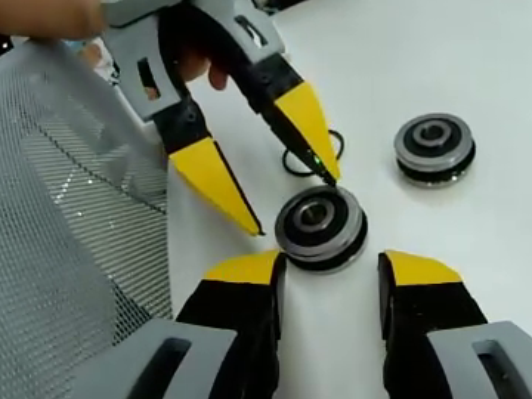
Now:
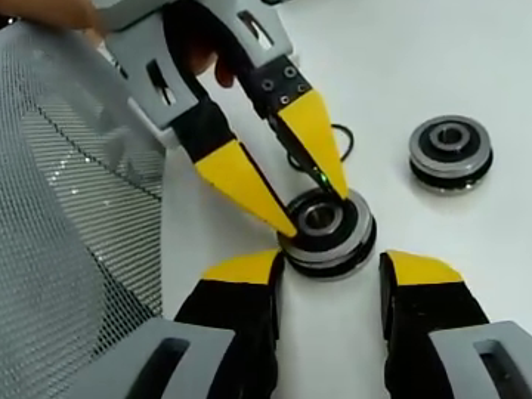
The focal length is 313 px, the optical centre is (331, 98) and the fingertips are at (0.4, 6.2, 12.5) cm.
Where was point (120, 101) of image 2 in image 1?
[121, 121]
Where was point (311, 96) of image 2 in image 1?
[305, 88]
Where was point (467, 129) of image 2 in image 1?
[449, 125]
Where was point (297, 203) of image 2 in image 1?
[294, 202]
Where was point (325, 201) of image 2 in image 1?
[319, 199]
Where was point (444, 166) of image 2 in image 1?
[427, 161]
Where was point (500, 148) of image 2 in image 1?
[483, 141]
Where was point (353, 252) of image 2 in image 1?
[345, 245]
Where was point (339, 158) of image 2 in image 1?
[334, 157]
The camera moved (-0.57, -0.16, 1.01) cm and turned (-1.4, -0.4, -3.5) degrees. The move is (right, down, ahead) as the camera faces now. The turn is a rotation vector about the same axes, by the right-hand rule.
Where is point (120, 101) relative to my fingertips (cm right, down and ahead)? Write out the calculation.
In image 1: (121, 121)
Lens distortion: too large to triangulate
Estimated depth ≈ 26.4 cm
Right of the camera ≈ -21.2 cm
Down from the camera ≈ 0.3 cm
From the fingertips = (right, down, depth) − fingertips = (-21.2, 0.3, 26.4) − (0.4, 6.2, 12.5) = (-21.6, -5.9, 13.9) cm
Between the fingers? no
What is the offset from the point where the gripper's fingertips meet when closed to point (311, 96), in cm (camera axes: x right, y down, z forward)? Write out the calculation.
In image 1: (305, 88)
Lens distortion: too large to triangulate
Estimated depth ≈ 13.5 cm
Right of the camera = (x − centre x) × depth ÷ focal length = (311 − 331) × 13.5 ÷ 313 = -0.9 cm
Down from the camera = (y − centre y) × depth ÷ focal length = (96 − 98) × 13.5 ÷ 313 = -0.1 cm
From the fingertips = (right, down, depth) − fingertips = (-0.9, -0.1, 13.5) − (0.4, 6.2, 12.5) = (-1.3, -6.3, 1.0) cm
Between the fingers? no
